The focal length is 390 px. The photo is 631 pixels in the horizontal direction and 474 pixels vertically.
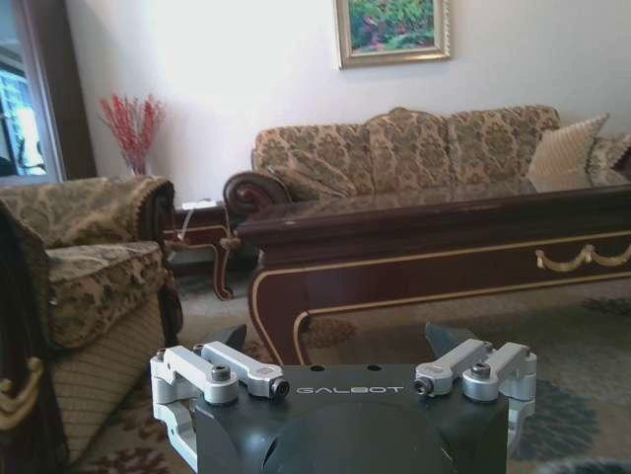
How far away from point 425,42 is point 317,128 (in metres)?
1.02

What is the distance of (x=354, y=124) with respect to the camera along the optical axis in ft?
8.30

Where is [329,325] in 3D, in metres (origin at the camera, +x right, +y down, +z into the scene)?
(0.050, 0.331, 1.568)

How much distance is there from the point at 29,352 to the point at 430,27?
2917 millimetres

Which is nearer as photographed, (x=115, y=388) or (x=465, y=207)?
(x=465, y=207)

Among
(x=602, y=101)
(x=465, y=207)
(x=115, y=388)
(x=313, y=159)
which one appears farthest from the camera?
(x=602, y=101)

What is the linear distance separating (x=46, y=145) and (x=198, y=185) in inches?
35.76

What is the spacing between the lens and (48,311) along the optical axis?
0.74 metres

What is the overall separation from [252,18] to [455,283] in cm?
251.8

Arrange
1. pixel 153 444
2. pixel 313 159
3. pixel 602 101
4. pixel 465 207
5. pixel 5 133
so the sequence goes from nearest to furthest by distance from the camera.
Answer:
pixel 465 207 < pixel 153 444 < pixel 313 159 < pixel 5 133 < pixel 602 101

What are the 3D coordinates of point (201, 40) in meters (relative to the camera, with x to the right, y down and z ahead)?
(-0.784, -1.369, 2.610)

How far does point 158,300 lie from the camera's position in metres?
1.36

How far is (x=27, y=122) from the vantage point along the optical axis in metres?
2.30

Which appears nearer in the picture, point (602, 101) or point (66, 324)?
point (66, 324)

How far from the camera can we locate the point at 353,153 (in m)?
2.47

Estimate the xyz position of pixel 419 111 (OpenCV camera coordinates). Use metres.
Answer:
(0.729, -0.943, 2.764)

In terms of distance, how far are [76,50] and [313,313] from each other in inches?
109.54

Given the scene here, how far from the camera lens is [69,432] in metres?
0.79

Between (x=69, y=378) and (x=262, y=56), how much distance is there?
2419mm

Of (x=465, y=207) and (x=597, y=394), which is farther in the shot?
(x=597, y=394)

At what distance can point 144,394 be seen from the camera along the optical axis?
1145 millimetres

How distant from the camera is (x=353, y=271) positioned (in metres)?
0.79

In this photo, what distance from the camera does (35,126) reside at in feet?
7.35
